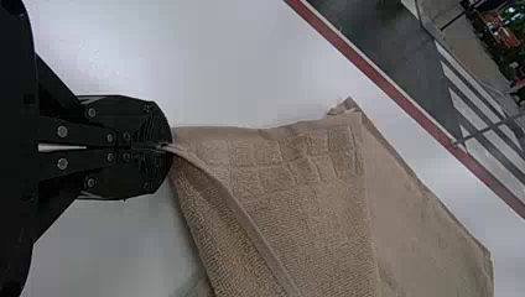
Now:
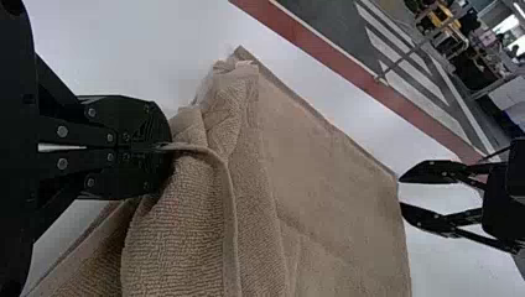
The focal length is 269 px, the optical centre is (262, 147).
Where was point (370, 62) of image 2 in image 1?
[450, 125]
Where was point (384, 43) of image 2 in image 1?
[469, 109]
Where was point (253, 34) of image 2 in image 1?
[360, 85]
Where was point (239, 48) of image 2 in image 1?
[348, 99]
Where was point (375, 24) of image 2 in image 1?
[462, 87]
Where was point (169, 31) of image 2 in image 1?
[297, 74]
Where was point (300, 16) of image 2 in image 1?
[381, 68]
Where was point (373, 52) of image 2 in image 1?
[455, 115]
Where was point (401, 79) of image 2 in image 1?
[484, 149]
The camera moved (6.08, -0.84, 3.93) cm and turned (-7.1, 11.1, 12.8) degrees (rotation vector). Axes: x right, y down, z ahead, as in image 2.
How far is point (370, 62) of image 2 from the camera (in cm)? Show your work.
Same point in image 1: (450, 125)
Lens distortion: small
Corrected for the turn = (450, 125) rotated by (7.1, -11.1, -12.8) degrees = (373, 62)
Shift in x = 373 - 370 = 3 px, too small to triangulate
Depth ~ 351.4 cm
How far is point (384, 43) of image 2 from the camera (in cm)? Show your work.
Same point in image 1: (469, 109)
Lens distortion: small
Corrected for the turn = (469, 109) rotated by (7.1, -11.1, -12.8) degrees = (386, 44)
Shift in x = 386 - 384 = 2 px, too small to triangulate
Depth ~ 444.8 cm
